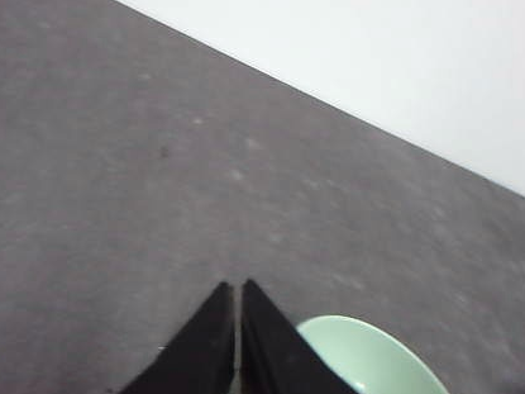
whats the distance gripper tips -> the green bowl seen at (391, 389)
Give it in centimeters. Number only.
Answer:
31.1
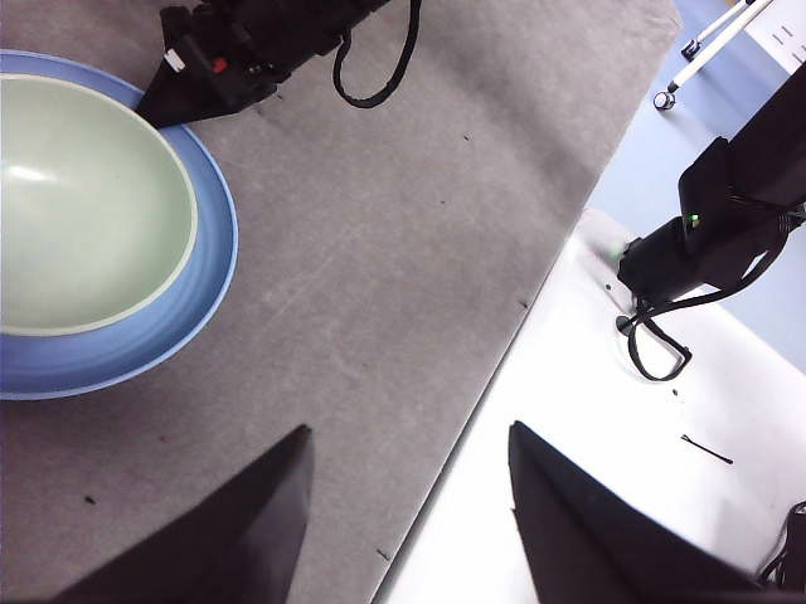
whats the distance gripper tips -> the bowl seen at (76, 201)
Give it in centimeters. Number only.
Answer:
30.0
